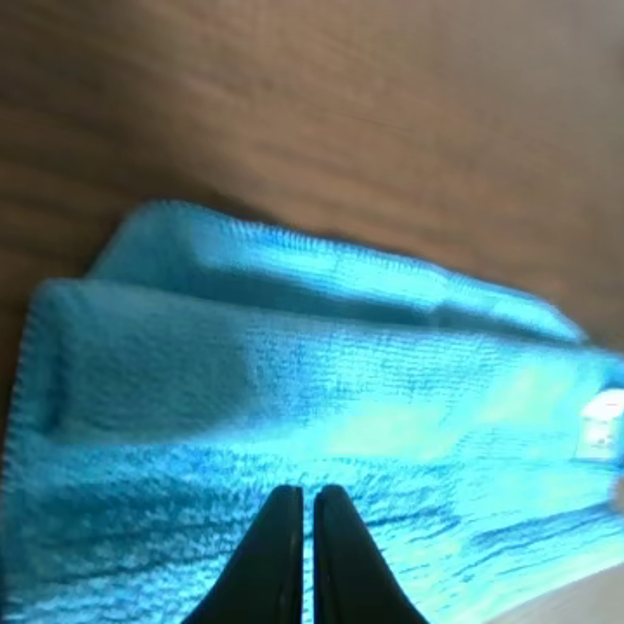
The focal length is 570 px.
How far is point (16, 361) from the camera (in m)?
0.127
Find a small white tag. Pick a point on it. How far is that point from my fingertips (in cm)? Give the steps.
Where the fingertips would meet: at (298, 512), depth ≈ 9.5 cm
Small white tag: at (605, 408), depth ≈ 27.7 cm
Ahead = object depth − fingertip depth = 27.7 − 9.5 = 18.2 cm
Right of the fingertips ≈ 15.0 cm
Down from the fingertips ≈ 1.3 cm
Distance = √(ahead² + right² + down²) = √(18.2² + 15.0² + 1.3²) = 23.6 cm
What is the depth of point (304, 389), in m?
0.142
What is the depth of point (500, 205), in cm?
25.7
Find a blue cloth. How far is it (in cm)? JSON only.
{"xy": [259, 356], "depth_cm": 13.4}
